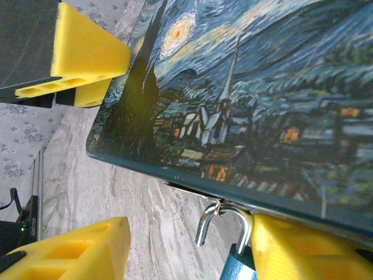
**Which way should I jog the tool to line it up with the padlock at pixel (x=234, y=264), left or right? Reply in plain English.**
For alignment with the padlock at pixel (x=234, y=264), the direction of travel is right.

